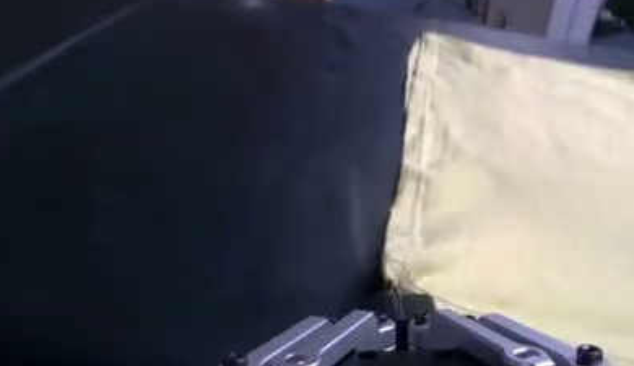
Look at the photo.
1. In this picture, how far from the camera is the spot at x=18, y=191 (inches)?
13.5 in
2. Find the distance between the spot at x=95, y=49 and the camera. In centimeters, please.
52.8 cm
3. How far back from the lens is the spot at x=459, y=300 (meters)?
0.293 m
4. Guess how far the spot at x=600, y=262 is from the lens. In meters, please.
0.324 m
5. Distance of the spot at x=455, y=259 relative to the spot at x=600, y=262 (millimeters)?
96 mm
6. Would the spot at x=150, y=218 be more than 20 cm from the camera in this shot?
yes
